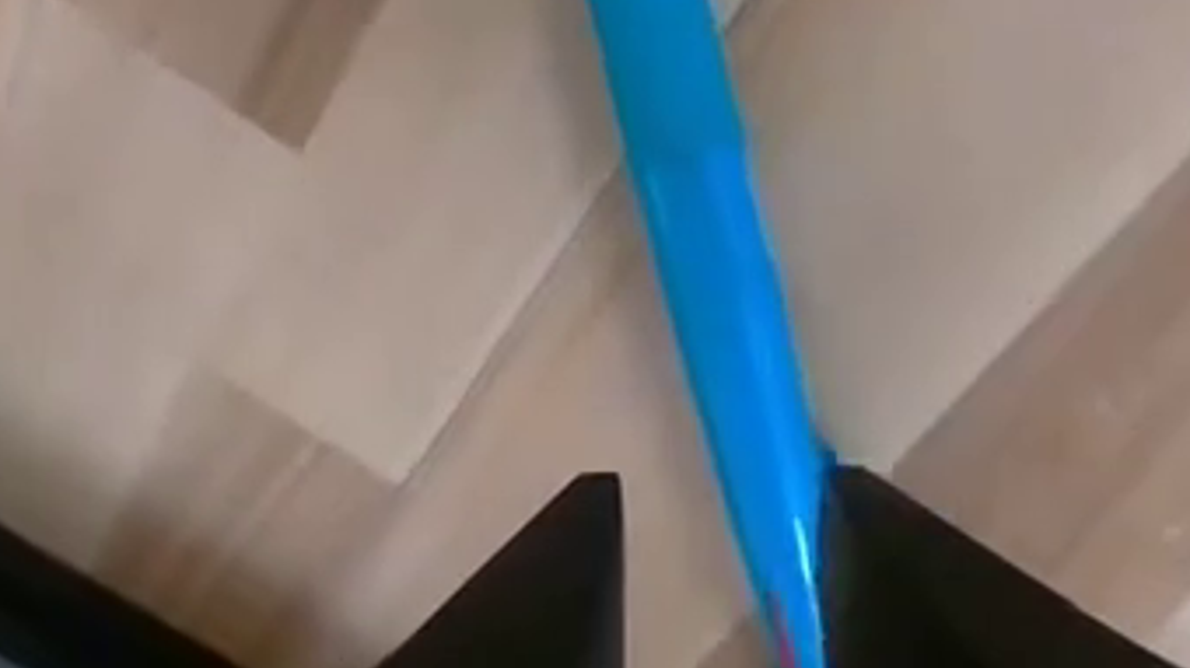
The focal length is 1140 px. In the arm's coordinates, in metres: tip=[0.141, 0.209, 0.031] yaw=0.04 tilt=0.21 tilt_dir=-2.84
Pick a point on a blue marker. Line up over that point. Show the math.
Blue marker: pixel (684, 215)
Spot straight below the gripper: (750, 373)
Error right in the picture ≈ -0.008 m
Error up in the picture ≈ 0.019 m
Picture right, in the arm's axes = (cos(yaw), sin(yaw)) = (cos(0.04), sin(0.04)) = (0.999, 0.040)
Picture up, in the arm's axes = (-sin(yaw), cos(yaw)) = (-0.040, 0.999)
Move = error right × picture right + error up × picture up = -0.008 × (0.999, 0.040) + 0.019 × (-0.040, 0.999) = (-0.009, 0.019) m
Target = tip + move = (0.141, 0.209) + (-0.009, 0.019) = (0.132, 0.228) m
Length of the move = √((-0.009)² + 0.019²) = 0.021 m
Lined up before moving (within 0.02 m)? 0.021 ≥ 0.02, so no
